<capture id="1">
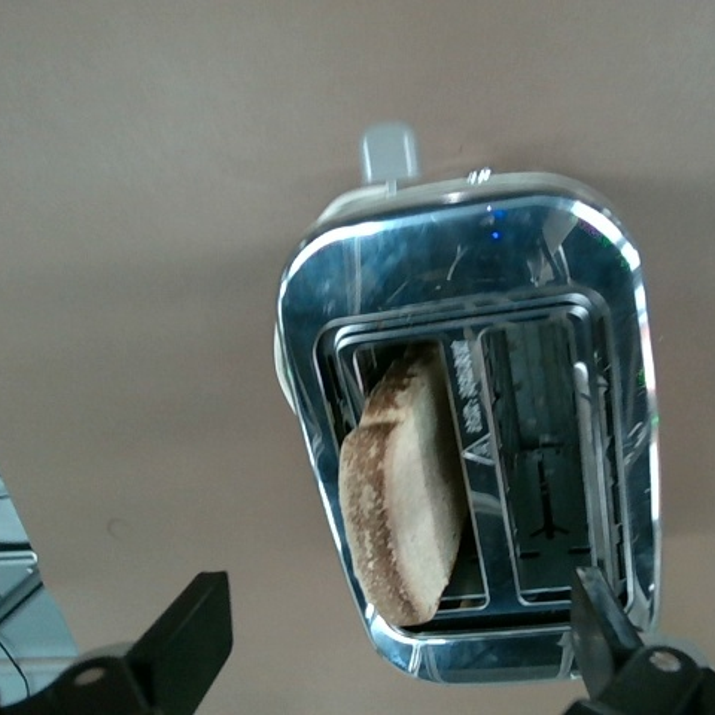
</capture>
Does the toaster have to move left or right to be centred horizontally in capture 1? left
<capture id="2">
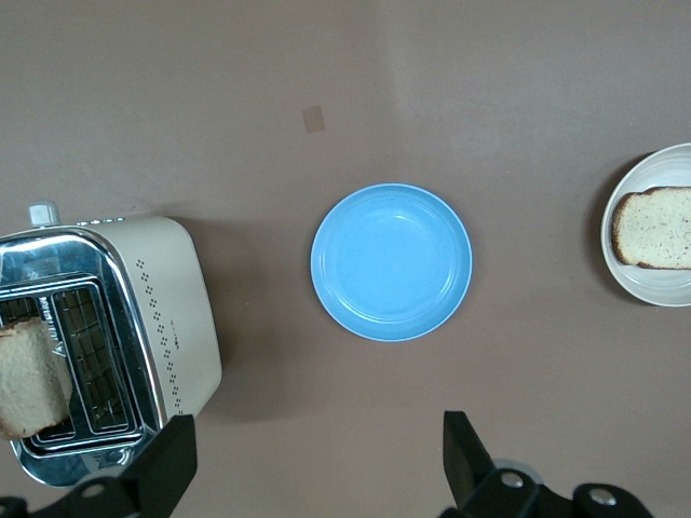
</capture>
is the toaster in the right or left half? left
